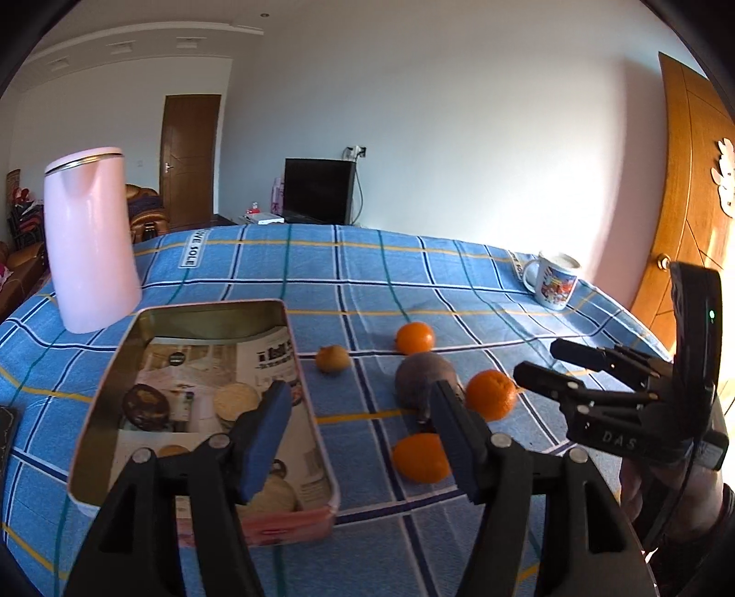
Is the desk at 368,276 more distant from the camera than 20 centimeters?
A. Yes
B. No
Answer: A. Yes
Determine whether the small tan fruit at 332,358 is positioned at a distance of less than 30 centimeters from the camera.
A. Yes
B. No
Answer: A. Yes
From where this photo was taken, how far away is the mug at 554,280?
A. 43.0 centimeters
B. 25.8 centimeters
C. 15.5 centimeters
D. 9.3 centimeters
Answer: A. 43.0 centimeters
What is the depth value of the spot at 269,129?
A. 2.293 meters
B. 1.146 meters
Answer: A. 2.293 meters
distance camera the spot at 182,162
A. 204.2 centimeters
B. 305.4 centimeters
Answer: B. 305.4 centimeters
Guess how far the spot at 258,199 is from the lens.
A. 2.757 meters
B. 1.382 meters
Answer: A. 2.757 meters
